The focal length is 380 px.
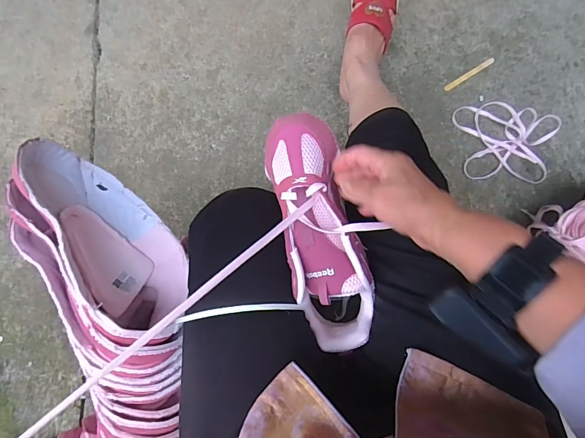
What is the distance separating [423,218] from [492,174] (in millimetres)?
518

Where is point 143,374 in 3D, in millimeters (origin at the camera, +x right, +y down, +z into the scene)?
(-170, 177, 431)

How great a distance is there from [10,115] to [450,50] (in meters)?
0.983

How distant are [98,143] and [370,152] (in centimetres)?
71.5

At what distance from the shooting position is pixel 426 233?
0.994ft

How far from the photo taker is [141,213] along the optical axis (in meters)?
0.478

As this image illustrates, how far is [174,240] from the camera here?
1.585 feet

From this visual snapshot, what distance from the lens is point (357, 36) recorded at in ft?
2.223

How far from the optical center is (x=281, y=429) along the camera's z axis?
305 millimetres

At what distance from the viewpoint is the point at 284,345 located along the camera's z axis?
379 millimetres

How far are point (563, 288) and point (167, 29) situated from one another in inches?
35.16

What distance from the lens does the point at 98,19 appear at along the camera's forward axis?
0.878m

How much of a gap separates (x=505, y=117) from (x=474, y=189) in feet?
0.501

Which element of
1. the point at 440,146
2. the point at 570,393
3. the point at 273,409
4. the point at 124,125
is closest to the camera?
the point at 570,393

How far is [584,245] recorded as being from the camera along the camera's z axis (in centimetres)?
57.1

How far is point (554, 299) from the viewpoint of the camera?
252mm

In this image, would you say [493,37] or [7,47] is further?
[7,47]

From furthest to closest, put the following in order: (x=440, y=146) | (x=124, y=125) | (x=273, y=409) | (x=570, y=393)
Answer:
(x=124, y=125)
(x=440, y=146)
(x=273, y=409)
(x=570, y=393)

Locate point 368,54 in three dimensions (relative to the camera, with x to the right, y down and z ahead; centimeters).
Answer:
(13.5, -29.2, 67.0)

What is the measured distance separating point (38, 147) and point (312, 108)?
0.523 m

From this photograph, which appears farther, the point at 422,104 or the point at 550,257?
the point at 422,104

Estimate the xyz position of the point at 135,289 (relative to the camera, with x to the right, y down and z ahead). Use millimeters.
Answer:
(-193, 87, 463)

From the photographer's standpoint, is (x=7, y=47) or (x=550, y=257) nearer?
(x=550, y=257)
